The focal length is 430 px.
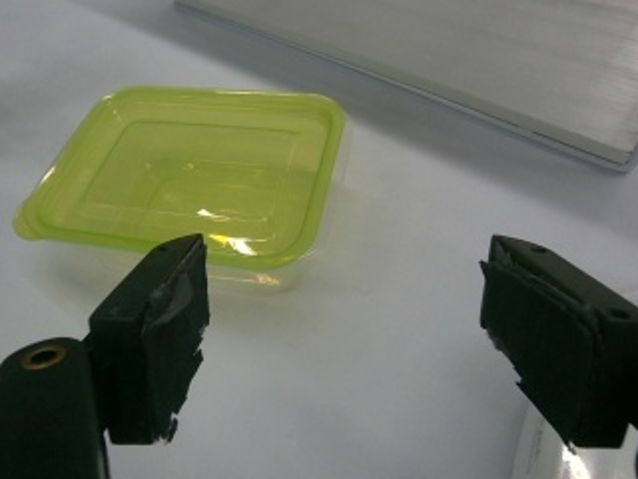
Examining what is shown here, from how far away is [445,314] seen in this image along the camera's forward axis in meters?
0.217

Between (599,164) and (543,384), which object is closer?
(543,384)

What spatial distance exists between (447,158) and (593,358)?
8.49 inches

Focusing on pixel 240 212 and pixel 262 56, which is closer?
pixel 240 212

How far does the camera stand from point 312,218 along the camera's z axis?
223mm

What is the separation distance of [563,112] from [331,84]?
15.3 centimetres

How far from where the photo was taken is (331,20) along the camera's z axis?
1.104 ft

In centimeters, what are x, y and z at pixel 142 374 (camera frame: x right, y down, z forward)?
(-2.8, 2.2, 6.8)

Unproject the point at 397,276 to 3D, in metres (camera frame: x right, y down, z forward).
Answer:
(0.042, 0.019, 0.231)

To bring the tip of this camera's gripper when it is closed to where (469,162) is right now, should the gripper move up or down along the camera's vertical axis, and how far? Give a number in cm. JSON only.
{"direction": "up", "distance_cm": 5.3}

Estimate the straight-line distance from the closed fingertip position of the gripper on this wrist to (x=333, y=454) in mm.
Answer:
114

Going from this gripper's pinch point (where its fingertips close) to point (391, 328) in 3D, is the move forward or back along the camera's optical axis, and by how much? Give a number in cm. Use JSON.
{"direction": "forward", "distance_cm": 10.3}

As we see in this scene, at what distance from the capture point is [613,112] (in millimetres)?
257

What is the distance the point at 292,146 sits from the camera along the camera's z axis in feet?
0.918

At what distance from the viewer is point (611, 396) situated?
70 mm

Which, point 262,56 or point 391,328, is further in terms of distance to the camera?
point 262,56

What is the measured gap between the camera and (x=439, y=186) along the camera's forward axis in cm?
25.9

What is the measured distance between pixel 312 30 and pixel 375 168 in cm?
13.7

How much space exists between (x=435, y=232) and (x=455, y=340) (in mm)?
62

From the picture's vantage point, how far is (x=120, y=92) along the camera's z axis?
26.4 centimetres

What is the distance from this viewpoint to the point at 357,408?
196 millimetres

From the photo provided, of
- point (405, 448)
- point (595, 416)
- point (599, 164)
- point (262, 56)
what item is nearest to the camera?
point (595, 416)

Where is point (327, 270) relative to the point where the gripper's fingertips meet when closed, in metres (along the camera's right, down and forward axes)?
(-0.001, 0.010, 0.124)

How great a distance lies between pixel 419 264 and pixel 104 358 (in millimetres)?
187

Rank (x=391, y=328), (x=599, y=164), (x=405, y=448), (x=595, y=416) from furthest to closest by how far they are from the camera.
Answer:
(x=599, y=164)
(x=391, y=328)
(x=405, y=448)
(x=595, y=416)

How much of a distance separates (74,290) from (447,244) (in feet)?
0.694

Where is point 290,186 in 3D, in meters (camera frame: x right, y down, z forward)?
(-0.018, -0.032, 0.263)
